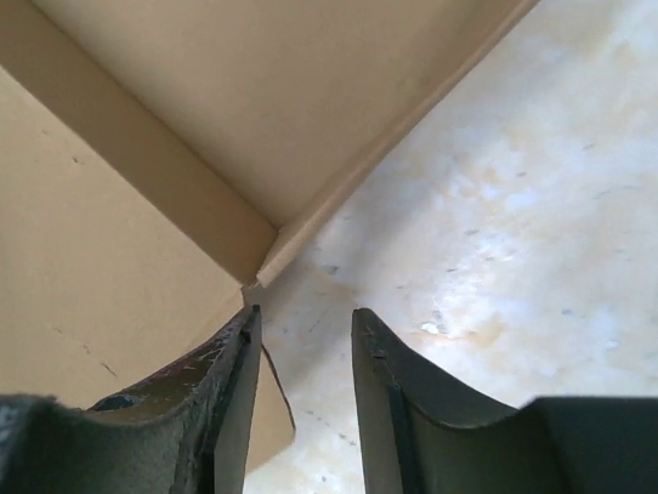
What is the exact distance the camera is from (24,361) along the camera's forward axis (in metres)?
0.242

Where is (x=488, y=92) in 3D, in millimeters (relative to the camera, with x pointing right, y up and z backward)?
(68, 66, -207)

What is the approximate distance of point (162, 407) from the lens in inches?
2.65

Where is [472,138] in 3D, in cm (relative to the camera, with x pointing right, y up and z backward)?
(6.3, 4.8, -21.2)

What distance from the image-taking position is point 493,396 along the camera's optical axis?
0.787ft

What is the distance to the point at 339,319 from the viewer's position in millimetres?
241

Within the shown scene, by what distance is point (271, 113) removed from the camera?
0.725ft

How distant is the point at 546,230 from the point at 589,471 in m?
0.203

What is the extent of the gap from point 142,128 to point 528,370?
0.710ft

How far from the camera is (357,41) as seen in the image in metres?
0.209

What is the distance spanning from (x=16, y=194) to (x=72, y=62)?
0.215ft

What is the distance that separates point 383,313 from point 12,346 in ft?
0.636

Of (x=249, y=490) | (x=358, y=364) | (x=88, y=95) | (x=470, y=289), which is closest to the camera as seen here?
(x=358, y=364)

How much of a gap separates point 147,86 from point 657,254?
246 mm

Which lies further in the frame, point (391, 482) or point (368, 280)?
point (368, 280)

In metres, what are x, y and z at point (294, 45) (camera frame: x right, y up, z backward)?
(-0.016, 0.090, -0.213)

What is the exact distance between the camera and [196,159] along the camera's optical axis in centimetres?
22.9

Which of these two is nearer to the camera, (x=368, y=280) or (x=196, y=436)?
(x=196, y=436)

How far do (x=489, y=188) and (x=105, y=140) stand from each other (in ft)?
0.539

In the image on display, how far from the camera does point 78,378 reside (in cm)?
22.9

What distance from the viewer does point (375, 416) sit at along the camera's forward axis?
100mm

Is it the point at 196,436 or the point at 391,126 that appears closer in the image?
the point at 196,436

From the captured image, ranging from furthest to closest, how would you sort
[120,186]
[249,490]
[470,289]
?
[249,490], [470,289], [120,186]
